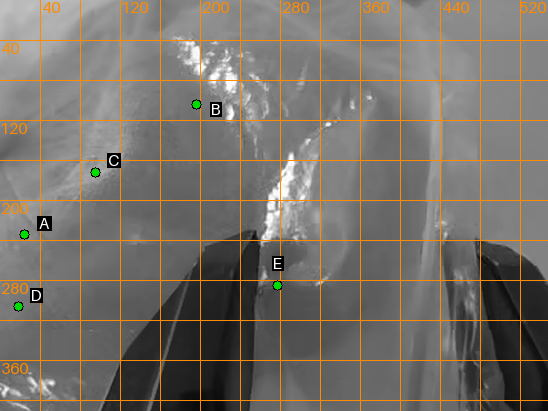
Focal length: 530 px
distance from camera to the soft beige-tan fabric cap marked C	114 mm
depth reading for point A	107 mm
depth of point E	104 mm
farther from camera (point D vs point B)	point B
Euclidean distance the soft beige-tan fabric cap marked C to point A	19 mm
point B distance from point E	46 mm
